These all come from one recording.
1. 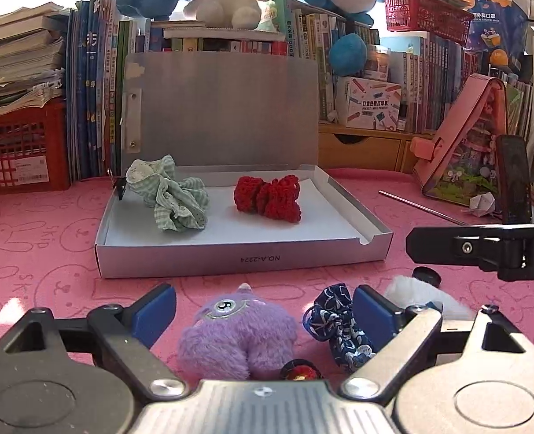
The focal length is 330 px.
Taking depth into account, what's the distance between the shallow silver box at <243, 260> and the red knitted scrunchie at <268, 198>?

4.7 inches

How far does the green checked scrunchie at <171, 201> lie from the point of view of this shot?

13.8 inches

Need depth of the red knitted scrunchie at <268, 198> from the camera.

15.6 inches

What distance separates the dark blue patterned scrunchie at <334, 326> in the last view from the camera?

7.9 inches

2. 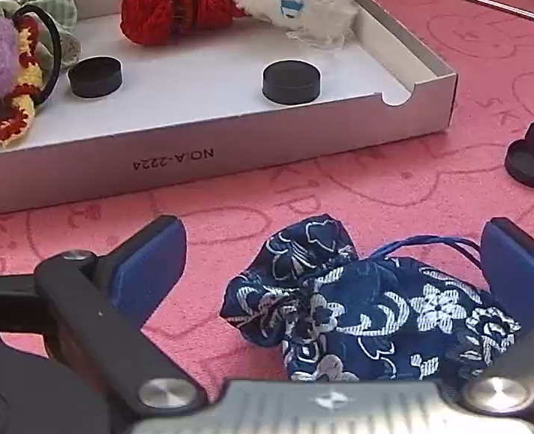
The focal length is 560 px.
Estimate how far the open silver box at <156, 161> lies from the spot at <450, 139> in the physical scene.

6.0 inches

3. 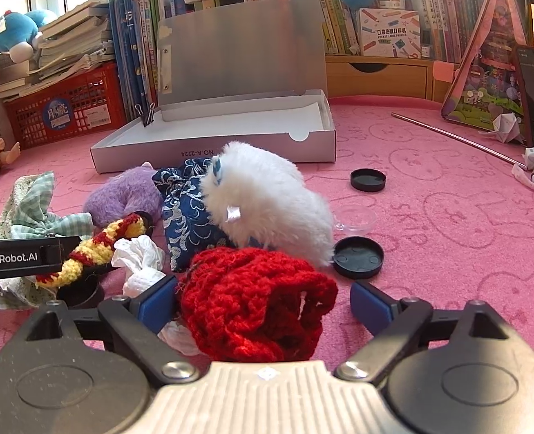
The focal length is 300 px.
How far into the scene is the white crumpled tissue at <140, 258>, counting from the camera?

6.3 inches

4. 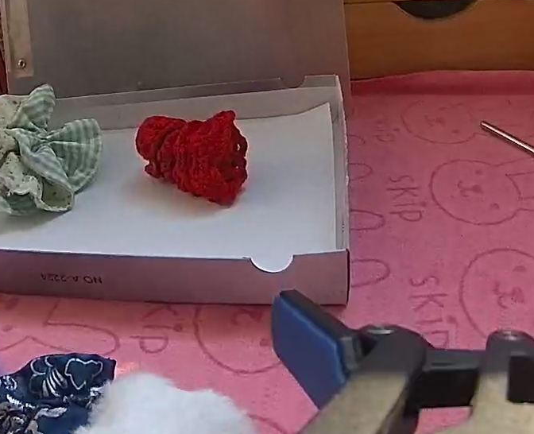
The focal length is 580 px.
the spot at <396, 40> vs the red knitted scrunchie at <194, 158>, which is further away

The spot at <396, 40>

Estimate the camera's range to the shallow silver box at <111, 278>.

11.8 inches

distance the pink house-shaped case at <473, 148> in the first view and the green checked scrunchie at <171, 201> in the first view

19.9 inches

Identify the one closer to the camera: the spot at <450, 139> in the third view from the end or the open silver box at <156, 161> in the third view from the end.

The open silver box at <156, 161> in the third view from the end

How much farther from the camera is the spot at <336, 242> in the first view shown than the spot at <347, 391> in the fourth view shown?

9.2 inches

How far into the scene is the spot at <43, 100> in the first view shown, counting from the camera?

12.6 inches

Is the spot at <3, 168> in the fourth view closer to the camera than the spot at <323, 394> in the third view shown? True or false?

False

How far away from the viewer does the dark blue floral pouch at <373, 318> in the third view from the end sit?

6.4 inches

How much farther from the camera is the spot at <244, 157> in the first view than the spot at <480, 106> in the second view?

8.0 inches

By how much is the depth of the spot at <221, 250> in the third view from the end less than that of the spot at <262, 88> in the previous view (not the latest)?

10.7 inches

